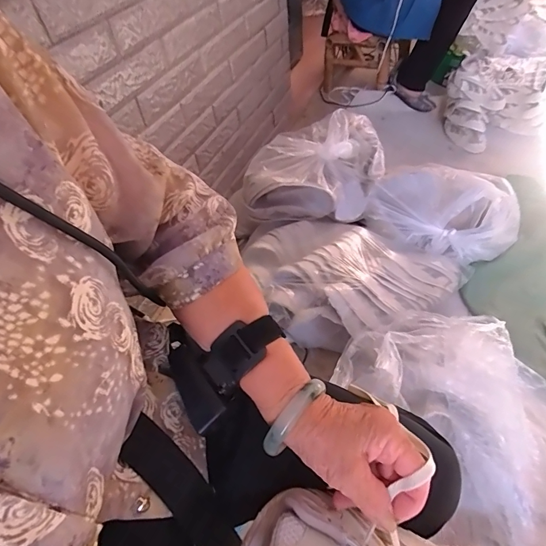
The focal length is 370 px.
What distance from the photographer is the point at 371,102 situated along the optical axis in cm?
156.9

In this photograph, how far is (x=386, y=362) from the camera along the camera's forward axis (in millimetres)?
544

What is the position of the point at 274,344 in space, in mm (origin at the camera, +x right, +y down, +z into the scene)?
(2, 56, 293)

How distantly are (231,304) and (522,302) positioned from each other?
2.973ft

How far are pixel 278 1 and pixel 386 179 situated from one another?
69.7 cm

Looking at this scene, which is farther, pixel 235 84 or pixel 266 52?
pixel 266 52

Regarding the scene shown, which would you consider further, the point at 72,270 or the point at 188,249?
the point at 188,249

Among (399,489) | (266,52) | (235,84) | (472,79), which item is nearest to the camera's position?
(399,489)

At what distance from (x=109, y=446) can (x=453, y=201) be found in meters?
0.81

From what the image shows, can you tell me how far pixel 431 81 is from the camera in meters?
1.59

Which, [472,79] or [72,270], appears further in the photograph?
[472,79]

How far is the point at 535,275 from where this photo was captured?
3.192ft

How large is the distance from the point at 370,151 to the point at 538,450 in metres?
0.72

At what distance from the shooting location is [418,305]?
0.79m

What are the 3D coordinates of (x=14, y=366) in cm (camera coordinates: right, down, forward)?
(-10.4, 3.8, 15.4)

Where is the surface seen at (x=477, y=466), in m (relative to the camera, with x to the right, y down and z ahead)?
(0.306, 0.289, 0.552)

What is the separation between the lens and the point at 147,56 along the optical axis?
28.30 inches

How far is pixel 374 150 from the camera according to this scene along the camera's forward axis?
3.094ft

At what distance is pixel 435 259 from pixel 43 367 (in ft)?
2.74

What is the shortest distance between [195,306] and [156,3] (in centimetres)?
69.2

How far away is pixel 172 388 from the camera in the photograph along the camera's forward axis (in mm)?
308

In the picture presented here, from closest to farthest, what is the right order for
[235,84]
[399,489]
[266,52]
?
[399,489] < [235,84] < [266,52]

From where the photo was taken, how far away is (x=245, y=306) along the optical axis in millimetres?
298
